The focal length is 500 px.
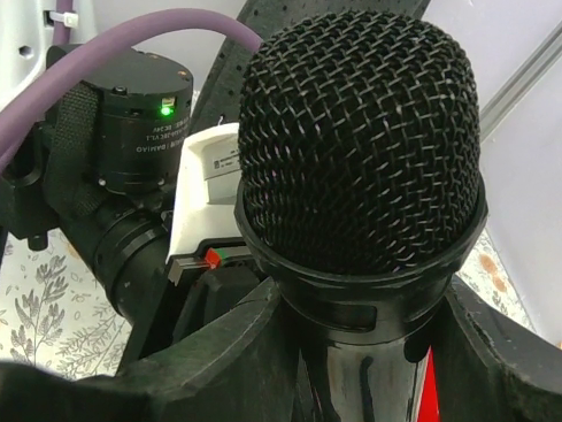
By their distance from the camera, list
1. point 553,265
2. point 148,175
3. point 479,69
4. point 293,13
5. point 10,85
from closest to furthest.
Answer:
1. point 148,175
2. point 10,85
3. point 293,13
4. point 553,265
5. point 479,69

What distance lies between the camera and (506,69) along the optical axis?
82.6cm

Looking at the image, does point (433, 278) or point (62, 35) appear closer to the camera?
point (433, 278)

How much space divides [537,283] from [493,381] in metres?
0.804

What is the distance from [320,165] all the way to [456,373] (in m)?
0.048

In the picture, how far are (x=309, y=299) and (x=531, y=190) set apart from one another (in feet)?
2.701

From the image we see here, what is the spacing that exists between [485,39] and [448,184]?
0.810 meters

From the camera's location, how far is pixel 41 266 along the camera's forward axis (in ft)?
1.570

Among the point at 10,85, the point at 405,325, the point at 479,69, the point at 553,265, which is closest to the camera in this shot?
the point at 405,325

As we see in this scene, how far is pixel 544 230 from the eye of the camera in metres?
0.762

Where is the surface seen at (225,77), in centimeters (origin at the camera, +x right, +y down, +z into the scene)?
(-4.1, -10.3, 39.7)

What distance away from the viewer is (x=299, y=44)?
0.083 meters

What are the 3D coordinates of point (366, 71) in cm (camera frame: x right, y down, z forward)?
(1.3, -2.2, 7.7)

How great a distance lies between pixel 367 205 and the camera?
3.08 inches

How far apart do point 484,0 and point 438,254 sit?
0.770 metres

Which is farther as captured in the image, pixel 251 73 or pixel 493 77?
pixel 493 77

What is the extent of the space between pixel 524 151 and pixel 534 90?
111mm

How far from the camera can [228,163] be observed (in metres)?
0.192

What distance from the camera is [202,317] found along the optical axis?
0.196 meters

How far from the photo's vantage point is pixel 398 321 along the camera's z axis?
9.5 centimetres

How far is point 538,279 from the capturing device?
2.496 ft

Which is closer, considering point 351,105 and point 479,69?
point 351,105

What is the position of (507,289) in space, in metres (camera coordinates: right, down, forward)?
(0.369, 0.128, 0.762)
